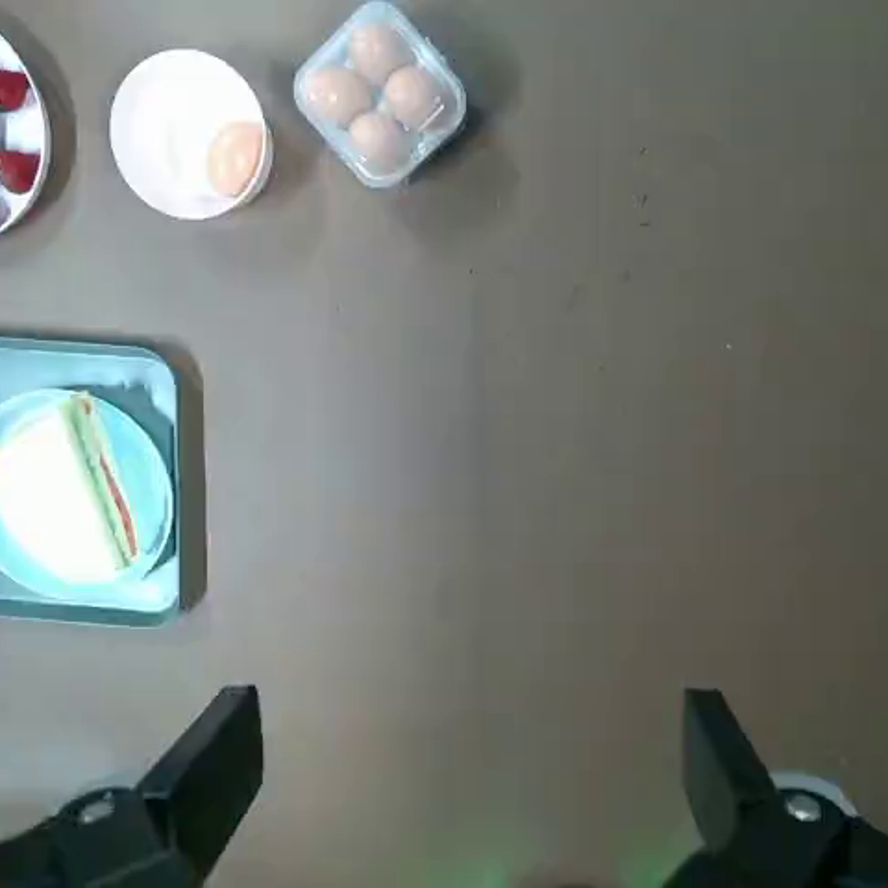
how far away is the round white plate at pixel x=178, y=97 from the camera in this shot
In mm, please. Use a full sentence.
The round white plate at pixel x=178, y=97 has a depth from the camera of 542 mm.
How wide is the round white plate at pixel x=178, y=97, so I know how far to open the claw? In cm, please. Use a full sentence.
For the round white plate at pixel x=178, y=97, the width is 12.0 cm.
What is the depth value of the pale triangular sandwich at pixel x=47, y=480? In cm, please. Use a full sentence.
The z-distance from the camera to the pale triangular sandwich at pixel x=47, y=480 is 56.8 cm.
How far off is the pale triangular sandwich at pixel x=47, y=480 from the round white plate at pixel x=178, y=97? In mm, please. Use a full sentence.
The vector from the round white plate at pixel x=178, y=97 to the pale triangular sandwich at pixel x=47, y=480 has a length of 317 mm.
